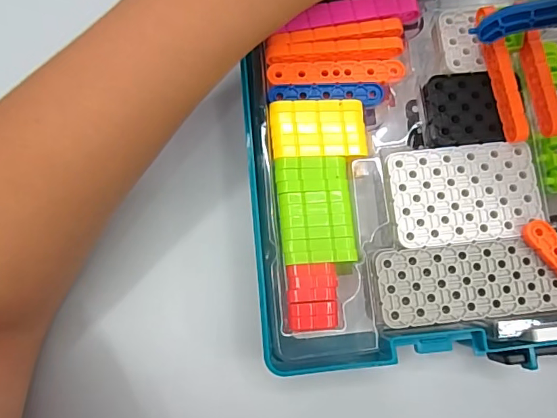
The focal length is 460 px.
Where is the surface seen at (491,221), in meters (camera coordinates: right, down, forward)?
(0.109, 0.006, 0.231)

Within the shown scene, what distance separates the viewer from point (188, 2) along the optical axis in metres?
0.19

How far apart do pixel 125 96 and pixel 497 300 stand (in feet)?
0.65

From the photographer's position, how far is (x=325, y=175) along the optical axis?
237 mm

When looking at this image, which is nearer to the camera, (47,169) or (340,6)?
(47,169)

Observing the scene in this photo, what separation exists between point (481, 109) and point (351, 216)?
3.56 inches

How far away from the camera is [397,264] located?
22.8cm

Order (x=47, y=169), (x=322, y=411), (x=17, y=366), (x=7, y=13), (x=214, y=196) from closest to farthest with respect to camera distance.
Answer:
(x=47, y=169) → (x=17, y=366) → (x=322, y=411) → (x=214, y=196) → (x=7, y=13)

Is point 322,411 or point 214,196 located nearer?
point 322,411

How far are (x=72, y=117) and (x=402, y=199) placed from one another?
157 millimetres

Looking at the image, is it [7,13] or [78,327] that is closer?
[78,327]

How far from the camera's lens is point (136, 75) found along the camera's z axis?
0.19 m

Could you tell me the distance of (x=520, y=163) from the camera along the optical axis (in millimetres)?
237

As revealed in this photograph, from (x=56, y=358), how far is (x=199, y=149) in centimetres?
14.4

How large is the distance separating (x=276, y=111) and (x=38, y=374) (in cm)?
19.4

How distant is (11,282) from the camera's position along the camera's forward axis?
0.20 m

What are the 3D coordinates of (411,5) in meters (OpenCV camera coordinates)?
(0.073, -0.112, 0.254)

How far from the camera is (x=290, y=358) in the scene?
0.722 feet

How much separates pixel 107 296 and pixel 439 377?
19.4cm

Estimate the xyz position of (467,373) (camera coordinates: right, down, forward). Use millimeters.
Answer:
(106, 92, 251)

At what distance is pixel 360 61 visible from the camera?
25.5 cm

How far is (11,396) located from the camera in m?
0.21

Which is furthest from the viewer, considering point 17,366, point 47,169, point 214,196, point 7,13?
point 7,13
